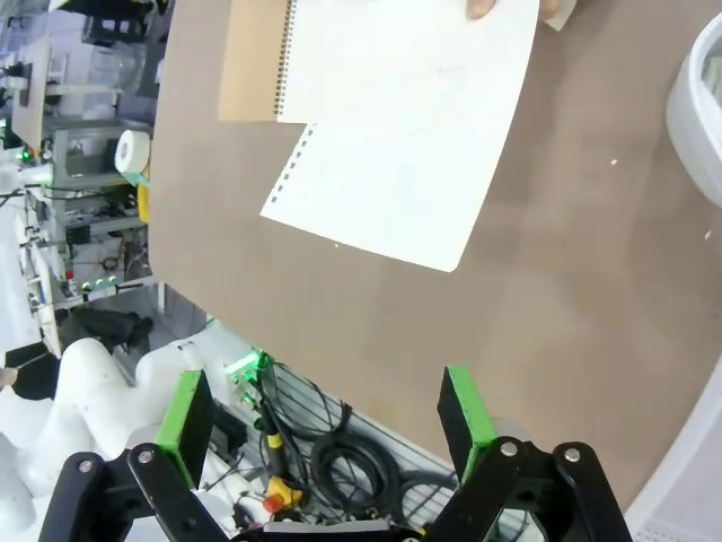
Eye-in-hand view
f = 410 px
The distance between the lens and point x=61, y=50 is 274.8 centimeters.
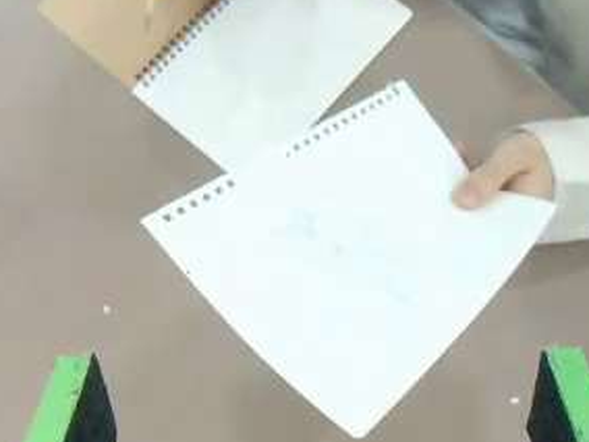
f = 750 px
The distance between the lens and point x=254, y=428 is 55.6 centimeters.
